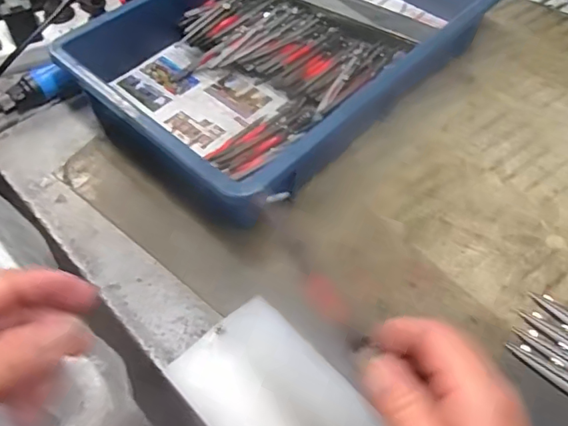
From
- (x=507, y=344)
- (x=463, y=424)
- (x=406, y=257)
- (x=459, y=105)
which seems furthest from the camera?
(x=459, y=105)

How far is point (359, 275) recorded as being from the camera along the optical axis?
1.506 ft

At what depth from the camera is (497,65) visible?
597 millimetres

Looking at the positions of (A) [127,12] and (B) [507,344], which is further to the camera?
(A) [127,12]

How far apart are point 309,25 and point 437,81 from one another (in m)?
0.159

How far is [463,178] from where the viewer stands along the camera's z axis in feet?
1.715

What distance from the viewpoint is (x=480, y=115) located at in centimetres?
56.2

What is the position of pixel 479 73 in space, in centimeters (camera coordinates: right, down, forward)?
(22.1, -15.7, 59.1)

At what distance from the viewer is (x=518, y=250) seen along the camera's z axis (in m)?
0.477

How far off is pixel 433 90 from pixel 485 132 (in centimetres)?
7.6

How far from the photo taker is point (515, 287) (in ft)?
1.497

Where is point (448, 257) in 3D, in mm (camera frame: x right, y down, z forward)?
(144, 38, 472)

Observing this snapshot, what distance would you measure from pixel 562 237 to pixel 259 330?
0.285m

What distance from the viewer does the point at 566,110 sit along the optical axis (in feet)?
1.881

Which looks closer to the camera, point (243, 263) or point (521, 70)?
point (243, 263)

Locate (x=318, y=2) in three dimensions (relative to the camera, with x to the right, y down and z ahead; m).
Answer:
(0.041, -0.252, 0.622)

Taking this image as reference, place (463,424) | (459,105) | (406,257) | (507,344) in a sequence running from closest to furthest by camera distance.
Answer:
1. (463,424)
2. (507,344)
3. (406,257)
4. (459,105)

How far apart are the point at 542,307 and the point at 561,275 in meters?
0.042

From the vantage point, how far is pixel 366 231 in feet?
1.589

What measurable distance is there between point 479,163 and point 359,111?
5.50 inches

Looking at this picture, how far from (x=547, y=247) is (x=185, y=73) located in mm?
416

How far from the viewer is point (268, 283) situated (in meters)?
0.452
